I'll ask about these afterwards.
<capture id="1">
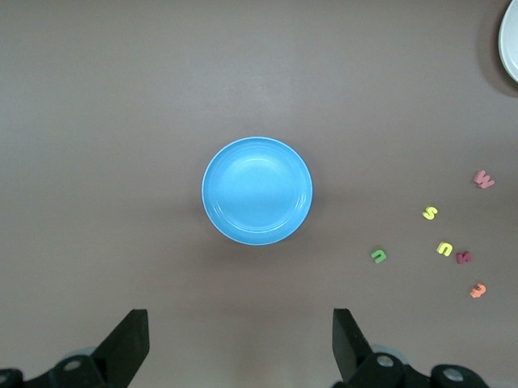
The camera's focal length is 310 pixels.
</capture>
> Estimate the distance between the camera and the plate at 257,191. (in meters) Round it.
About 0.58 meters
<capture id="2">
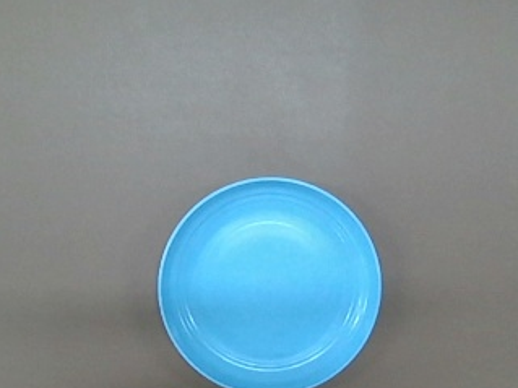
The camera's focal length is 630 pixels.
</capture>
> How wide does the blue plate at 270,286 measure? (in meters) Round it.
About 0.20 meters
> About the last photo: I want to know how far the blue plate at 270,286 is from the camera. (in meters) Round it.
About 0.58 meters
